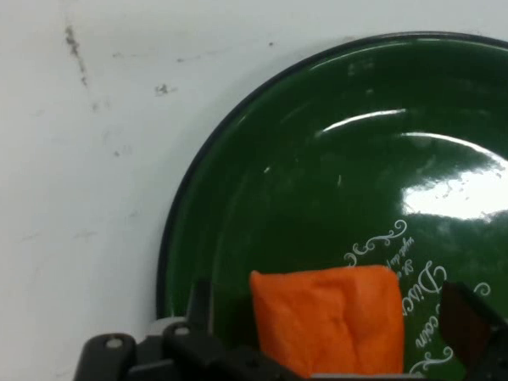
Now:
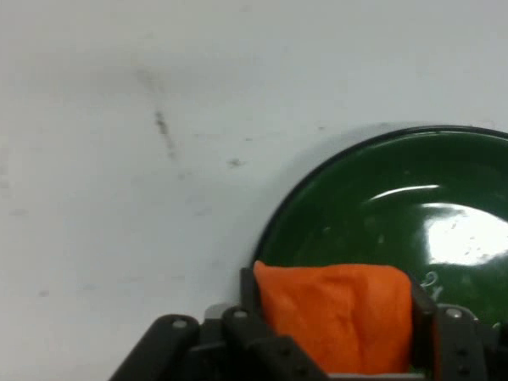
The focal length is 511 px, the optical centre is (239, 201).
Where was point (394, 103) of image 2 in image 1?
[362, 10]
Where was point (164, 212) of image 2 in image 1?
[76, 153]
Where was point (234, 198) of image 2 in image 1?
[164, 134]
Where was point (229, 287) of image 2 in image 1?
[157, 243]
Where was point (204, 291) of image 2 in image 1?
[126, 249]
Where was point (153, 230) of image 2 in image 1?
[63, 175]
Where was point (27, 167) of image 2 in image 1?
out of view
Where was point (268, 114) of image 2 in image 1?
[206, 28]
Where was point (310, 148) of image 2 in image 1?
[258, 68]
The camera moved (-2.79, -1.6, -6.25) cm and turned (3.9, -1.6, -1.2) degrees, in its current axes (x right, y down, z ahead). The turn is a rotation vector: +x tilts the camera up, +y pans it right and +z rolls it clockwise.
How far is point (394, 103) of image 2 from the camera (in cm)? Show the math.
Same point in image 1: (362, 10)
Lens distortion: small
Without the rotation = (362, 10) rotated by (-3.9, 1.6, 1.2) degrees = (378, 50)
Parallax in y = 50 - 103 = -53 px
Pixels from centre = 50 - 201 = -151 px
Depth = (focal length * move down - pixels from centre * move ahead) / parallax = (511 * (-1.6) - (-151) * (-6.25)) / (-53) = (-817.6 - 943.75) / (-53) = -1761.35 / (-53) = 33.2 cm
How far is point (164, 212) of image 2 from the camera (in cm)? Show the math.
Same point in image 1: (76, 153)
Lens distortion: small
Without the rotation = (76, 153) rotated by (-3.9, 1.6, 1.2) degrees = (93, 185)
Parallax in x = 93 - 164 = -71 px
Pixels from centre = 93 - 239 = -146 px
Depth = (focal length * move right - pixels from centre * move ahead) / parallax = (511 * (-2.79) - (-146) * (-6.25)) / (-71) = (-1425.69 - 912.5) / (-71) = -2338.19 / (-71) = 32.9 cm
